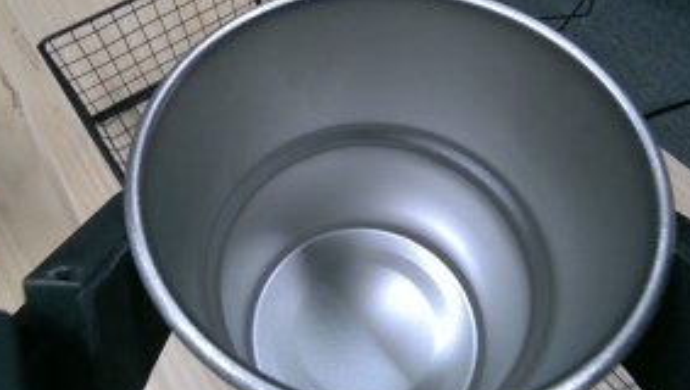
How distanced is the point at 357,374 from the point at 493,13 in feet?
0.24

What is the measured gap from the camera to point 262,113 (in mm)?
91

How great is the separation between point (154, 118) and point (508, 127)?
0.187 ft

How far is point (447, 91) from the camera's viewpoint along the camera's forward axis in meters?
0.09

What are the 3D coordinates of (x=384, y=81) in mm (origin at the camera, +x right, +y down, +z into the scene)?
(7, -20, 94)

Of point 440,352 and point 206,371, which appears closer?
point 440,352

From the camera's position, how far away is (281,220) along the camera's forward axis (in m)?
0.12

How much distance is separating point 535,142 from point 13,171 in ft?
1.18

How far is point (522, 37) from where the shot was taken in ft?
0.26

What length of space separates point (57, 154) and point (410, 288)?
1.030ft

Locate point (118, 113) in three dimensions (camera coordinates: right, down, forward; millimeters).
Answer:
(-161, -58, 367)

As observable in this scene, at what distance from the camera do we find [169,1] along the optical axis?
429 millimetres

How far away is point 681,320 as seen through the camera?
2.64 inches

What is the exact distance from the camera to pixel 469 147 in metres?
0.10

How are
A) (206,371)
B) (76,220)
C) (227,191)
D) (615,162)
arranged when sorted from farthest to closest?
1. (76,220)
2. (206,371)
3. (227,191)
4. (615,162)

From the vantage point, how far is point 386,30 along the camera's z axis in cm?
8.6

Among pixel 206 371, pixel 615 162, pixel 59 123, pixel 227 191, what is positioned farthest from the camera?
pixel 59 123

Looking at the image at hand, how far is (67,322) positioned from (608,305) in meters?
0.07

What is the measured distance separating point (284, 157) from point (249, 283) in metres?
0.03

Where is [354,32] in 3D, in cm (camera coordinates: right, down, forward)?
(0.2, -2.7, 8.7)

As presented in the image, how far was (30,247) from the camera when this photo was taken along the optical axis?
1.042 feet

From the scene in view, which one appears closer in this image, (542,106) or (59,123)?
(542,106)

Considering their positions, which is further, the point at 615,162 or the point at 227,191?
the point at 227,191
